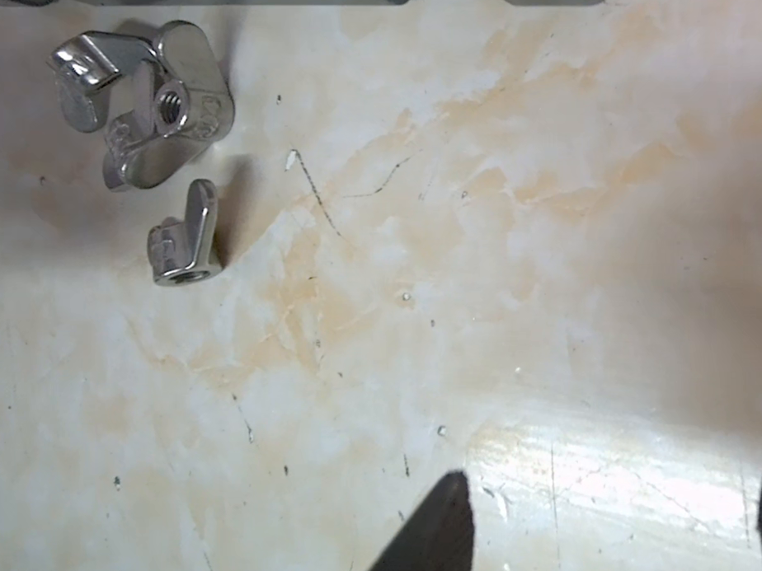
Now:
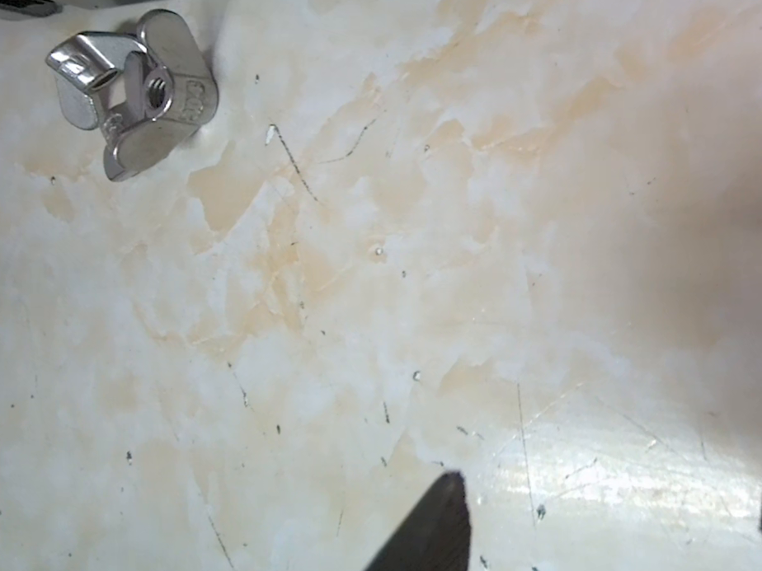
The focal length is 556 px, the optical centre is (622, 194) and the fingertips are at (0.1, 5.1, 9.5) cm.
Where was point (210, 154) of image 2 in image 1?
[222, 173]
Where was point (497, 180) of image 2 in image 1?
[540, 237]
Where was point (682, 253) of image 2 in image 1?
[735, 333]
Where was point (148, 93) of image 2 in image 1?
[160, 107]
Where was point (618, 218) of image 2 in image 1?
[670, 291]
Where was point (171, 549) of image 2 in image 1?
out of view
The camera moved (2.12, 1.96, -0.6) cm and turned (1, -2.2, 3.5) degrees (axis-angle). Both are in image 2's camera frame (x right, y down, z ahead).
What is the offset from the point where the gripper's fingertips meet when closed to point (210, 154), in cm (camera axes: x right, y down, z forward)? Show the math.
Same point in image 1: (222, 173)
Lens distortion: small
Without the rotation = (222, 173) rotated by (-1, 2.2, -3.5) degrees = (253, 206)
Disparity in y = 206 − 154 = 52 px
Pixels from centre = 206 − 194 = 12 px
Depth = (focal length × move down − pixels from centre × move ahead) ÷ disparity = (556 × 1.96 − 12 × (-0.6)) ÷ 52 = (1089.76 − (-7.2)) ÷ 52 = 1096.96 ÷ 52 = 21.1 cm
Right of the camera = (x − centre x) × depth ÷ focal length = (210 − 622) × 21.1 ÷ 556 = -15.6 cm
Down from the camera = (y − centre y) × depth ÷ focal length = (154 − 194) × 21.1 ÷ 556 = -1.5 cm
Offset = (right, down, depth) − fingertips = (-15.6, -1.5, 21.1) − (0.1, 5.1, 9.5) = (-15.7, -6.6, 11.6) cm
Is that point where the fingertips would close? no
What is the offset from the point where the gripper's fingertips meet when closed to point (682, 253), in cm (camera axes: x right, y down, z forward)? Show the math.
Same point in image 1: (735, 333)
Lens distortion: small
Without the rotation = (735, 333) rotated by (-1, 2.2, -3.5) degrees = (767, 337)
Disparity in x = 767 − 682 = 85 px
Pixels from centre = 767 − 622 = 145 px
Depth = (focal length × move right − pixels from centre × move ahead) ÷ disparity = (556 × 2.12 − 145 × (-0.6)) ÷ 85 = (1178.72 − (-87)) ÷ 85 = 1265.72 ÷ 85 = 14.9 cm
Right of the camera = (x − centre x) × depth ÷ focal length = (682 − 622) × 14.9 ÷ 556 = 1.6 cm
Down from the camera = (y − centre y) × depth ÷ focal length = (253 − 194) × 14.9 ÷ 556 = 1.6 cm
Offset = (right, down, depth) − fingertips = (1.6, 1.6, 14.9) − (0.1, 5.1, 9.5) = (1.5, -3.5, 5.4) cm
Is that point where the fingertips would close? no
